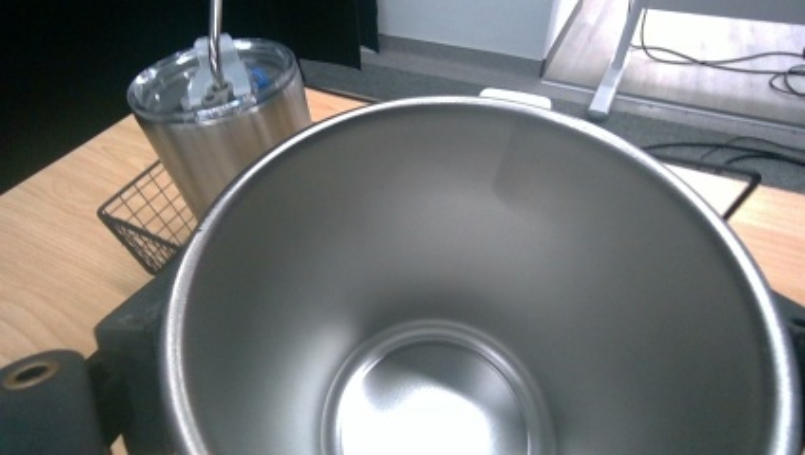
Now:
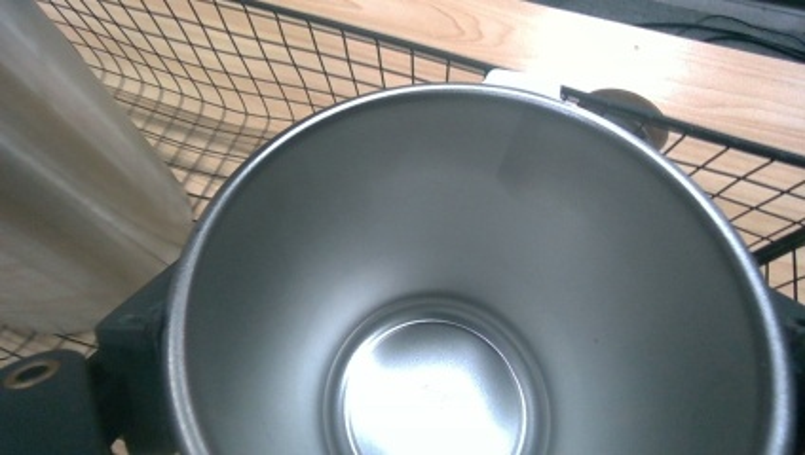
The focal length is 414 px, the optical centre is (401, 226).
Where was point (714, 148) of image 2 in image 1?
hidden
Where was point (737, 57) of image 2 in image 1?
[689, 175]
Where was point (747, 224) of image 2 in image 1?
hidden
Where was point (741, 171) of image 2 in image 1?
hidden
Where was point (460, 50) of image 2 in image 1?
hidden
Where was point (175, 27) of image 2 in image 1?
hidden
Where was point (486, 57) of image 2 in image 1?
hidden
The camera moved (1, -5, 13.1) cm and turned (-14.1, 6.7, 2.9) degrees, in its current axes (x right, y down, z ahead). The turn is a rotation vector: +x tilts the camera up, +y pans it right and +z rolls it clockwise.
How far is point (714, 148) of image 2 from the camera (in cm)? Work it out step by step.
Match in image 1: hidden, so can't triangulate
Estimated depth ≈ 21.4 cm
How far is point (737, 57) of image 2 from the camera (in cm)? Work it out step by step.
Match in image 1: (689, 175)
Lens distortion: small
Corrected for the turn = (689, 175) rotated by (14.1, -6.7, -2.9) degrees = (632, 60)
Shift in x = 632 - 737 = -105 px
Pixels from centre = 632 - 401 = 231 px
Depth = (focal length × move right - pixels from centre × move ahead) / shift = (414 × 1 - 231 × 13.1) / (-105) = (414 - 3026.1) / (-105) = -2612.1 / (-105) = 24.9 cm
